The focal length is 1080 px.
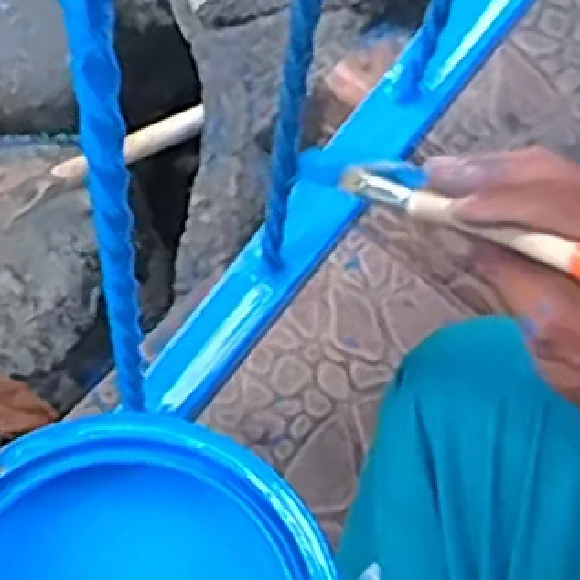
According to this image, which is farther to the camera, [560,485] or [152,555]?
[560,485]

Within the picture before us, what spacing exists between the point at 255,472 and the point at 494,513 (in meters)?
0.354

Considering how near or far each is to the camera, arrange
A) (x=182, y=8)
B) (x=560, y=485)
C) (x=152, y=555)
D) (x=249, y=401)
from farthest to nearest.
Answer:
(x=182, y=8) → (x=249, y=401) → (x=560, y=485) → (x=152, y=555)

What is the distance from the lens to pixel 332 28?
0.734 meters

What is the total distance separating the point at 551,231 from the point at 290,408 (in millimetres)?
358

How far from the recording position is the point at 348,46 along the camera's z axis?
73.6 cm

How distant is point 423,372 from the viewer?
2.111 ft

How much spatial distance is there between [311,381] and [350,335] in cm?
4.7

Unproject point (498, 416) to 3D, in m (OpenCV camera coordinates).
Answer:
(0.116, 0.071, 0.609)

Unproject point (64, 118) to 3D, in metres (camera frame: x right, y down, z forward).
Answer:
(-0.209, -0.160, 0.995)

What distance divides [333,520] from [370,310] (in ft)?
0.536

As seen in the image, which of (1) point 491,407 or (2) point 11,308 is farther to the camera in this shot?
(2) point 11,308

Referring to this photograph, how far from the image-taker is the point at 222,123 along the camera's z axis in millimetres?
857

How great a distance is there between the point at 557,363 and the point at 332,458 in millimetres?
315

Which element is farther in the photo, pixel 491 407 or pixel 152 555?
pixel 491 407

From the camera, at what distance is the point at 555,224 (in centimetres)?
45.5

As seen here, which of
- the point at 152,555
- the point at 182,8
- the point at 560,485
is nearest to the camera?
the point at 152,555

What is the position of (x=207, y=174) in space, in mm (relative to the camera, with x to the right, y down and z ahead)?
(-65, -91, 854)

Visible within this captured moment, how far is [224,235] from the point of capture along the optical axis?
32.70 inches

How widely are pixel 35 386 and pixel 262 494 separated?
74.1 cm

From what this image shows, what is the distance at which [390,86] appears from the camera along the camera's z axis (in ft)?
2.075

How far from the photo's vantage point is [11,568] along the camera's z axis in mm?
270

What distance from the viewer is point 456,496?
613mm
